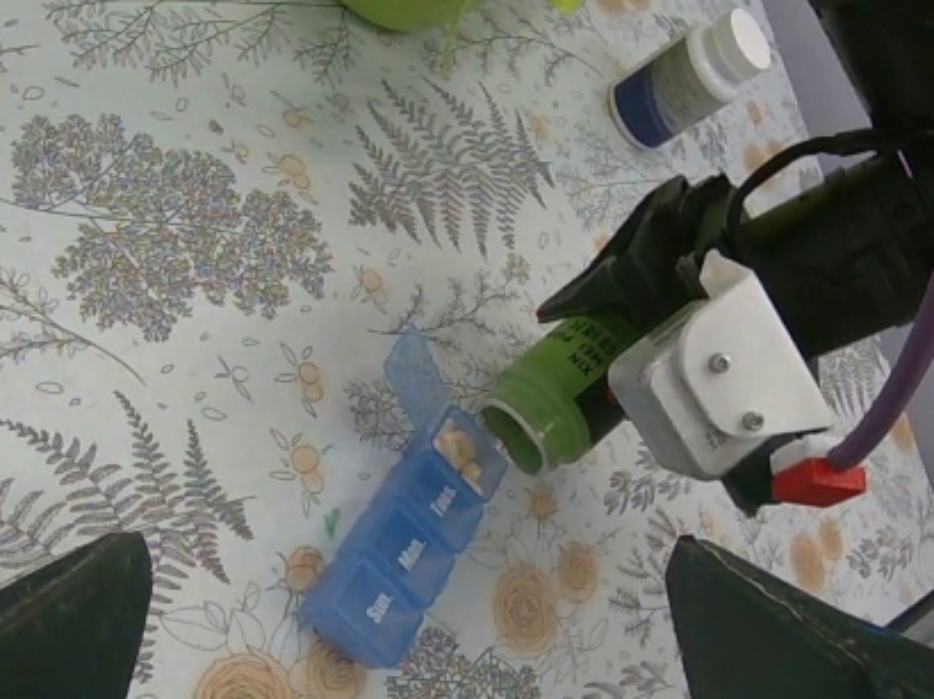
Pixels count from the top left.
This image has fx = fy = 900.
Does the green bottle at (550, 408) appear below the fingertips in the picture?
No.

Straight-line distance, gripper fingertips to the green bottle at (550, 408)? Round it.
Looks like 8 inches.

